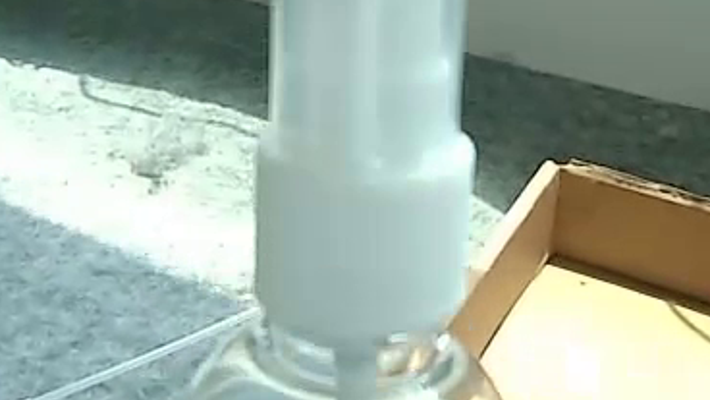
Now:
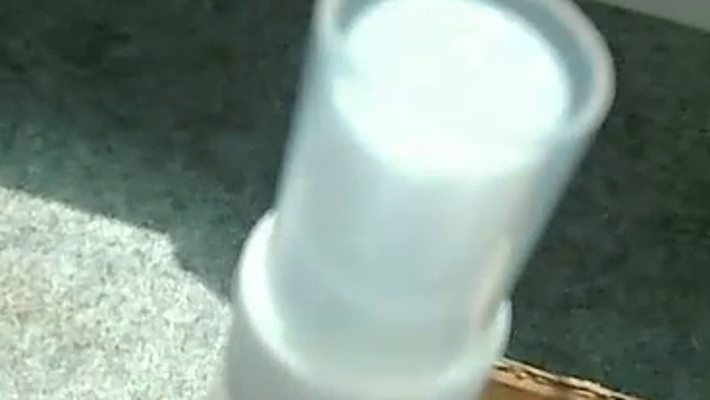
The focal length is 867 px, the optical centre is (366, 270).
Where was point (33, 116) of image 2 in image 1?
hidden
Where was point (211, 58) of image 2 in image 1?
[483, 114]
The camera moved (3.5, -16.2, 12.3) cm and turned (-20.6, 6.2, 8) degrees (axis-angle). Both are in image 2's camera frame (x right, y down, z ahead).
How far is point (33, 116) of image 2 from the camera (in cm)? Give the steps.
Match in image 1: hidden, so can't triangulate
Depth ≈ 23.1 cm
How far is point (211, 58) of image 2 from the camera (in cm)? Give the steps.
Match in image 1: (483, 114)
Lens distortion: small
Corrected for the turn = (483, 114) rotated by (20.6, -6.2, -8) degrees = (348, -254)
Shift in y = -254 - 58 = -312 px
Pixels from centre = -254 - 270 = -524 px
Depth = (focal length · move down - pixels from centre · move ahead) / shift = (867 · (-16.2) - (-524) · 12.3) / (-312) = (-14045.4 - (-6445.2)) / (-312) = -7600.2 / (-312) = 24.4 cm
